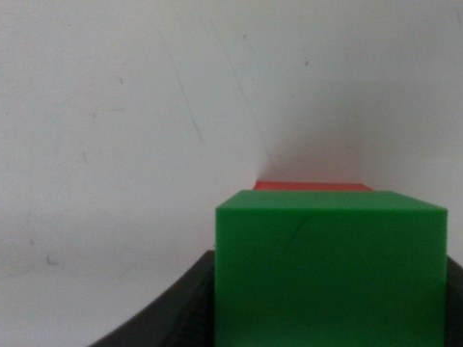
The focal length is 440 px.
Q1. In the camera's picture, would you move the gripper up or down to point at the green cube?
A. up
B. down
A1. A

